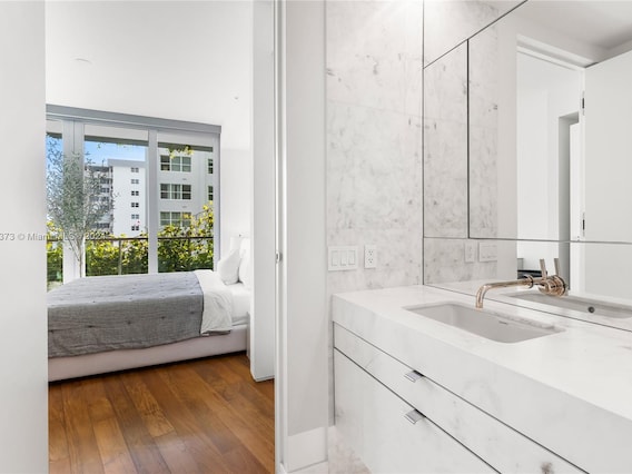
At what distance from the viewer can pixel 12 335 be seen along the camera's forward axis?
2.96 ft

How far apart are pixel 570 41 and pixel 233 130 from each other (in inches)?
180

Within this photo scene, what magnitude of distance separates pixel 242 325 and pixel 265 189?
1.35 metres

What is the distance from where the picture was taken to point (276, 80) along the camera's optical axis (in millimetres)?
1460

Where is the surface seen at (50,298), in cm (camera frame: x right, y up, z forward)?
(-219, -51, 293)

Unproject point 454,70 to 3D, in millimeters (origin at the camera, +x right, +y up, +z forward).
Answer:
(628, 753, 1588)

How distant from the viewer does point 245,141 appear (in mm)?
5546

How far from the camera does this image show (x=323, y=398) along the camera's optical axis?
1486 millimetres

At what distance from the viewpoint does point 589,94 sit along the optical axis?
3.73ft

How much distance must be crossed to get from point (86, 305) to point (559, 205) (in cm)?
306

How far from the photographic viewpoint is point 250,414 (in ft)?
7.11

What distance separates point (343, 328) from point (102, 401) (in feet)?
6.28

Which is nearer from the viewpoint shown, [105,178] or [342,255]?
[342,255]

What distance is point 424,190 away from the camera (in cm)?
170

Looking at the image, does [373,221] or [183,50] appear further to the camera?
[183,50]

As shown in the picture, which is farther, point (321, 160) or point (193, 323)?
point (193, 323)

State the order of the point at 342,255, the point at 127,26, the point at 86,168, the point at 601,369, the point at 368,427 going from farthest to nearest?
the point at 86,168, the point at 127,26, the point at 342,255, the point at 368,427, the point at 601,369

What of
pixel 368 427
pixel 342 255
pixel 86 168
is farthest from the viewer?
pixel 86 168

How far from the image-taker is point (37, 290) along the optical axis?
1080mm

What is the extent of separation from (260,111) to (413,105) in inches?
48.4

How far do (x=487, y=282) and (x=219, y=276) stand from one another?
308 centimetres

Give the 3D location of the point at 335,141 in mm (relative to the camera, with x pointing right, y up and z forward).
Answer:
(83, 405, 1496)

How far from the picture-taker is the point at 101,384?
2611 mm
